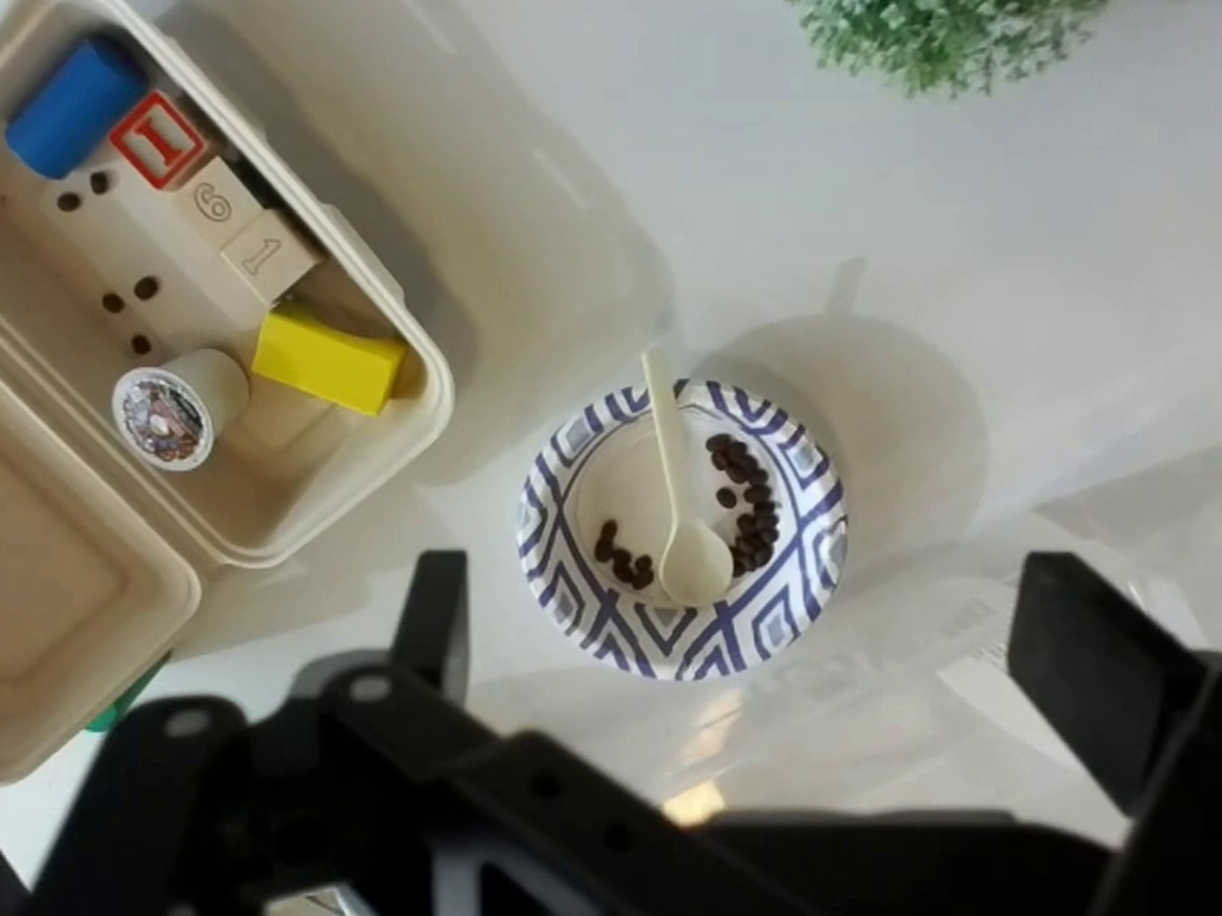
Does the yellow block at 338,365 surpass 1.6 centimeters in width?
A: No B: Yes
B
Give me the longest visible dimension of the yellow block at 338,365.
A: 2.1 centimeters B: 6.3 centimeters C: 3.6 centimeters D: 1.2 centimeters
B
Work out how far the yellow block at 338,365 is from the camera's viewpoint.
A: 45.8 centimeters B: 31.6 centimeters
A
